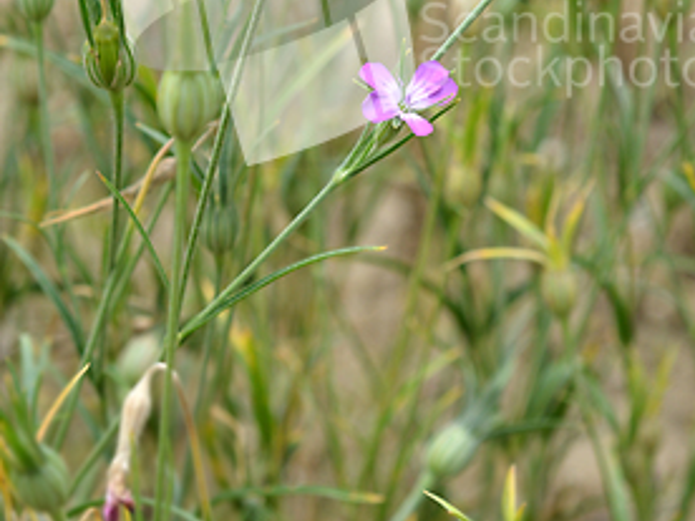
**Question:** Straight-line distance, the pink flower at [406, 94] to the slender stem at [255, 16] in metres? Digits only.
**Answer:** 0.037

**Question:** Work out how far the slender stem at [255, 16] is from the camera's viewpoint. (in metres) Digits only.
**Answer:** 0.361

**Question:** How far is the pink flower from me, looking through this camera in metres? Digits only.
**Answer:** 0.374

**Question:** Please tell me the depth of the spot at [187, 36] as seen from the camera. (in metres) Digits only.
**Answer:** 0.379

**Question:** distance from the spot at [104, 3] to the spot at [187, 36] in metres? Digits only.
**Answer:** 0.021

